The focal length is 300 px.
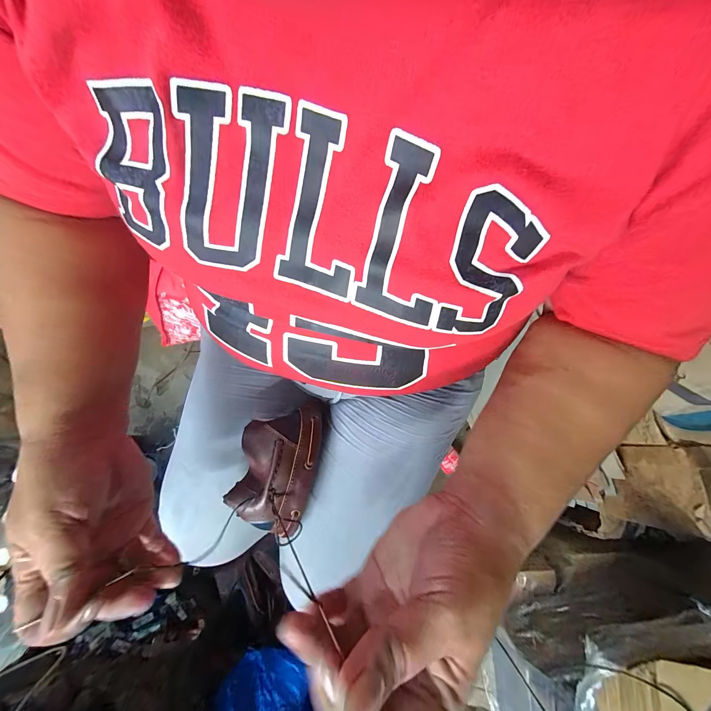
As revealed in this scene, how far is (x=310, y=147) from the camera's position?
0.14m

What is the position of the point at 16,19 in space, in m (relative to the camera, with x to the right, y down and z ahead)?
(-0.137, -0.135, 0.121)

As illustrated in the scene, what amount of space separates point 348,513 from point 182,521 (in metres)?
0.18

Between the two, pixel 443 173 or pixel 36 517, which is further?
pixel 36 517

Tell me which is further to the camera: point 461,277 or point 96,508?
point 96,508

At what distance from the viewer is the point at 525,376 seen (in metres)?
0.22

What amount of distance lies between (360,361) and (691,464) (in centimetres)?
44.6

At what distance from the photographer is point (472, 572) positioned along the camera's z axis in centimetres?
14.6

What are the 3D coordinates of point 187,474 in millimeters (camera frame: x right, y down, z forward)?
(-181, 128, 322)

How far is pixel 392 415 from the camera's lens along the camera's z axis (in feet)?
1.02

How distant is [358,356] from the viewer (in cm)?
22.9

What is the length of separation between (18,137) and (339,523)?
1.179 ft

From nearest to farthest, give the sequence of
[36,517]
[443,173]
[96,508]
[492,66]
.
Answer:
1. [492,66]
2. [443,173]
3. [36,517]
4. [96,508]

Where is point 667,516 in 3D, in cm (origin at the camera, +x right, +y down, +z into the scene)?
(41.4, 21.3, 39.7)

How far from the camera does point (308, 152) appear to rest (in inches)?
5.67

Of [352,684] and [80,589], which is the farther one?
[80,589]

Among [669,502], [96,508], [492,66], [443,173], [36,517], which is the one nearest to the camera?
[492,66]

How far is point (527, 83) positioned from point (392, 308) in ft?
0.33

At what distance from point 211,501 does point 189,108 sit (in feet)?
1.10

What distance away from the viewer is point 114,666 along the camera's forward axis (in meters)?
0.43

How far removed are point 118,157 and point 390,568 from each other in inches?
10.73

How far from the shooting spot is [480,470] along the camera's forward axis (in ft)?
0.63

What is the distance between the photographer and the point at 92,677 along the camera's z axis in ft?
1.36
